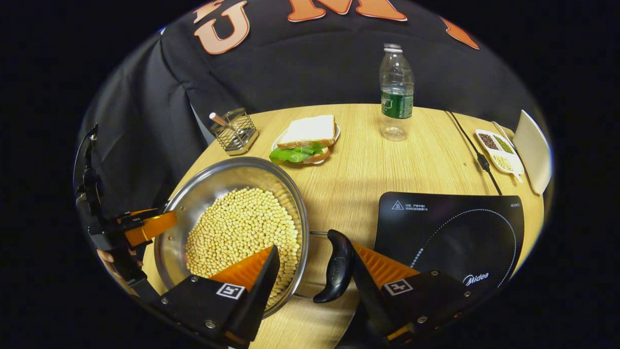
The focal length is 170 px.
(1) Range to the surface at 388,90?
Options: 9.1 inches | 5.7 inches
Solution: 9.1 inches
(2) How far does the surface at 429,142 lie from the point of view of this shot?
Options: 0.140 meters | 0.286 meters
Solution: 0.286 meters
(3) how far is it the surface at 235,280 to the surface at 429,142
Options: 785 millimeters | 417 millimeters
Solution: 417 millimeters
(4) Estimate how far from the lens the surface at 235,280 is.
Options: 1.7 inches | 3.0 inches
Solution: 3.0 inches
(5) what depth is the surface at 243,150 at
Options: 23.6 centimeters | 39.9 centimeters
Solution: 39.9 centimeters
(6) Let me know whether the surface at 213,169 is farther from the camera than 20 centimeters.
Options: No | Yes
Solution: Yes
